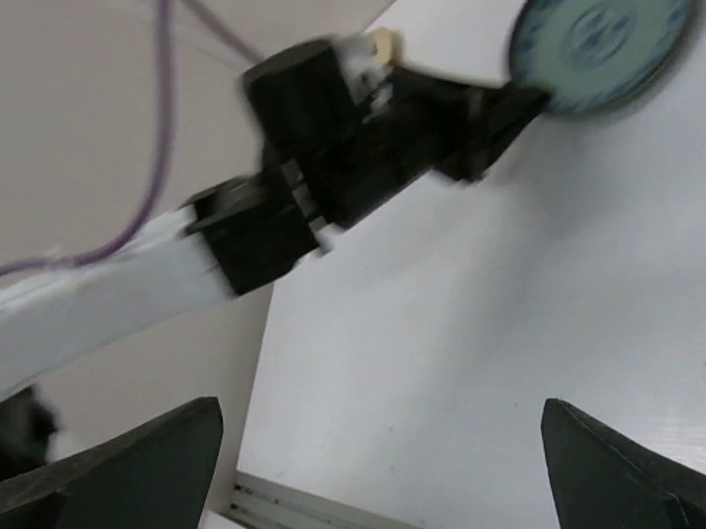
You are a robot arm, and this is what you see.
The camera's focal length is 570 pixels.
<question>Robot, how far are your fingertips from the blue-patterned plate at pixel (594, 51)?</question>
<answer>Close to 40.8 cm.</answer>
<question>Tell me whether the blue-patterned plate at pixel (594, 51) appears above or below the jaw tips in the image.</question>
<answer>The blue-patterned plate at pixel (594, 51) appears above the jaw tips in the image.</answer>
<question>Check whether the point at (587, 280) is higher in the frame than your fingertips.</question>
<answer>Yes.</answer>
